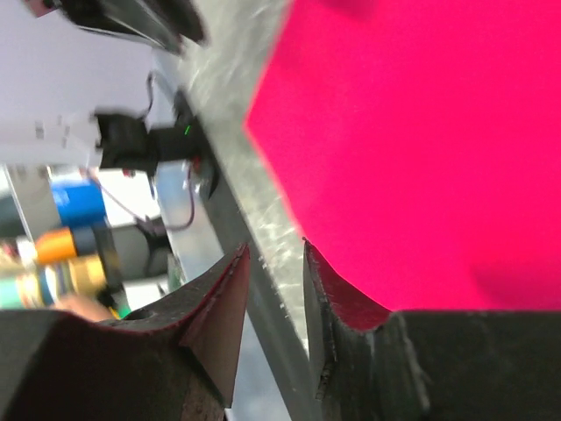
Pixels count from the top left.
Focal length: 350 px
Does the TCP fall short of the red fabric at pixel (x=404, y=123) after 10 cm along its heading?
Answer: No.
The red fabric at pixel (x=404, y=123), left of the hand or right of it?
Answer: Right.
